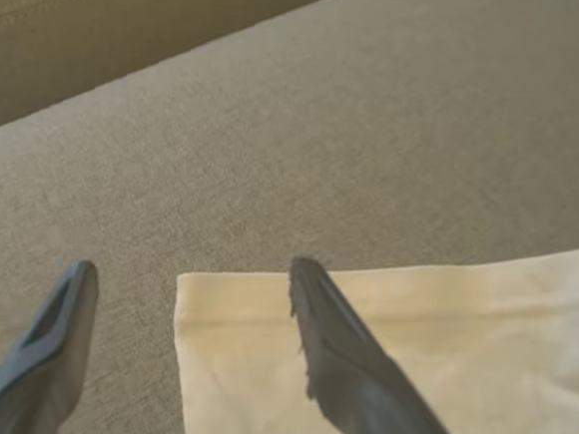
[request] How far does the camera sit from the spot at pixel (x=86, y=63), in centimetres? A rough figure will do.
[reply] 34 centimetres
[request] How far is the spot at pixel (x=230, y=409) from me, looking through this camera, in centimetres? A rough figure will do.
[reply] 15 centimetres
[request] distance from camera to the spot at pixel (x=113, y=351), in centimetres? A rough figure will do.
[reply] 15 centimetres
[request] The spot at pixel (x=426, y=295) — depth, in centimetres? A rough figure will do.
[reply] 17 centimetres
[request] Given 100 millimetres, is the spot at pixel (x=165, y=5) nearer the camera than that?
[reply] No
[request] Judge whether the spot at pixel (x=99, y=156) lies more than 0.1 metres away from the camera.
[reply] Yes
